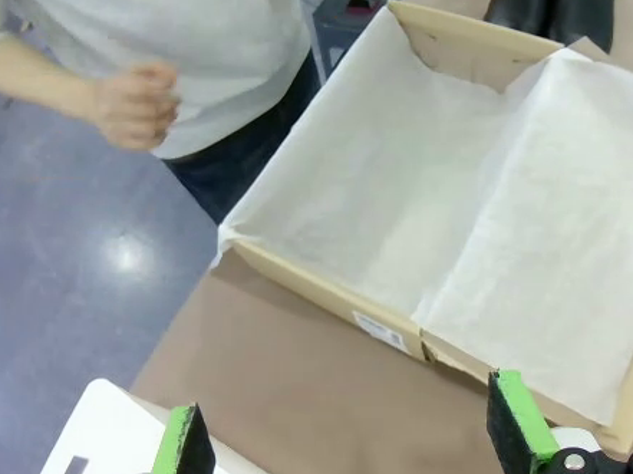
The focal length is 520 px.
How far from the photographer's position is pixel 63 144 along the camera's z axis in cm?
233.7

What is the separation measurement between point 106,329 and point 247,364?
1460 mm

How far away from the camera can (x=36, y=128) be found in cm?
247.8

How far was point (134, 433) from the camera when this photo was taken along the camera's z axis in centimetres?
43.7

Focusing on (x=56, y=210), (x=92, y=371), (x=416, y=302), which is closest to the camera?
(x=416, y=302)

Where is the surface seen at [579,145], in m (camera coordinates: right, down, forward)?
(0.248, -0.086, 0.445)

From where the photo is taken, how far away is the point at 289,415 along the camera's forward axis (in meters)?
0.514

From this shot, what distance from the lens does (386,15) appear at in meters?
0.552

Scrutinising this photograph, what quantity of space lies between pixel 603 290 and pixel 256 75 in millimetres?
520

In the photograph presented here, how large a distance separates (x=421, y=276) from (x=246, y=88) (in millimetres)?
362

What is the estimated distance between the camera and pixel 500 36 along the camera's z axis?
1.657ft

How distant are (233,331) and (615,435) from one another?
40.8cm

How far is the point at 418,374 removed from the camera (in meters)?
0.495

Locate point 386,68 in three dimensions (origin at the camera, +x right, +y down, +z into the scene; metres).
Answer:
(0.080, -0.194, 0.575)

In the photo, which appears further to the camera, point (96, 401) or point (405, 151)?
point (405, 151)

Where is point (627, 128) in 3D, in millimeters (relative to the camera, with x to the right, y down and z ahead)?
(313, -109, 454)

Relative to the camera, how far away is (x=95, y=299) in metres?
1.884

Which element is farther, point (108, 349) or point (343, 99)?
point (108, 349)

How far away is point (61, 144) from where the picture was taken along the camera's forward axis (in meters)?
2.345

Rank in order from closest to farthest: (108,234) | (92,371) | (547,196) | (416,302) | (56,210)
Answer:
1. (547,196)
2. (416,302)
3. (92,371)
4. (108,234)
5. (56,210)

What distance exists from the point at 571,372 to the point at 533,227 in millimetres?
135

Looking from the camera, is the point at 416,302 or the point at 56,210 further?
the point at 56,210

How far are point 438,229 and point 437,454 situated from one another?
0.236 metres
